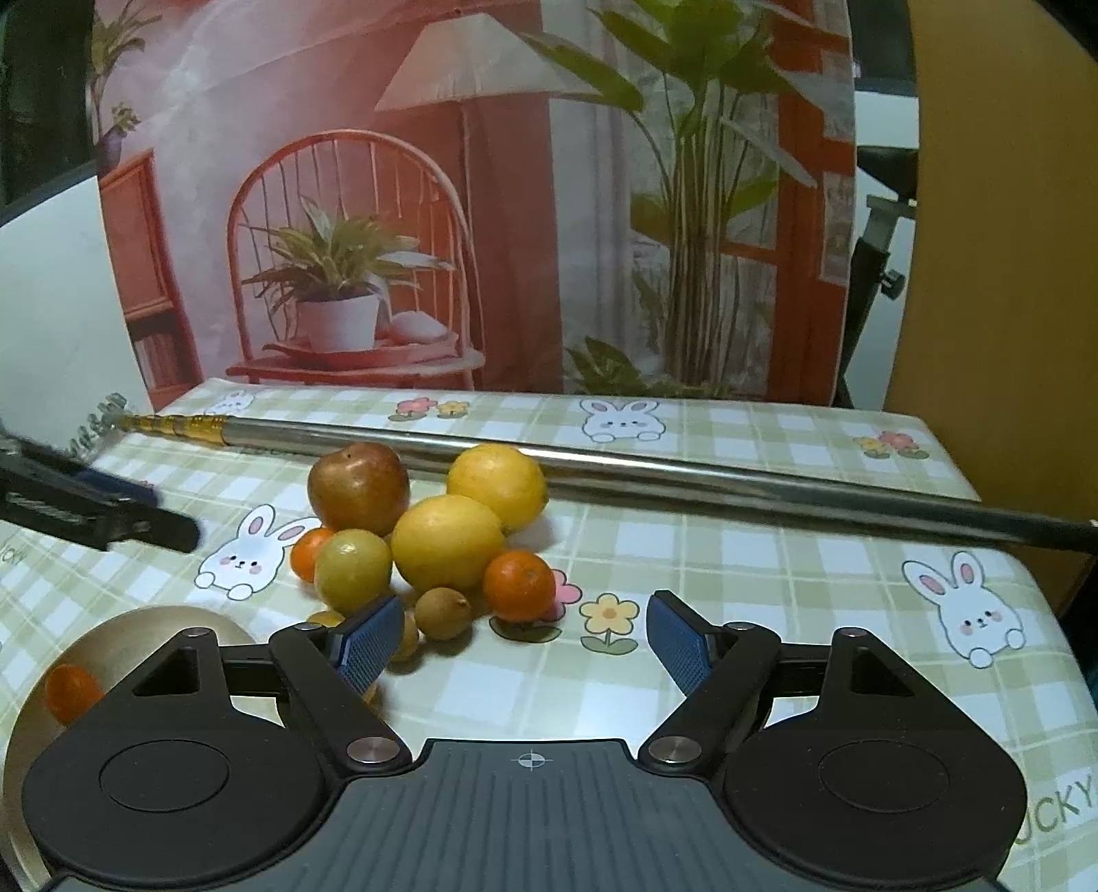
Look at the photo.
The width of the big yellow fruit @ (447, 537) is six centimetres.
Looking through the camera, the green checked cloth is about twenty-three centimetres away.
As far as I can tell, the big yellow fruit @ (447, 537) is twenty-six centimetres from the camera.
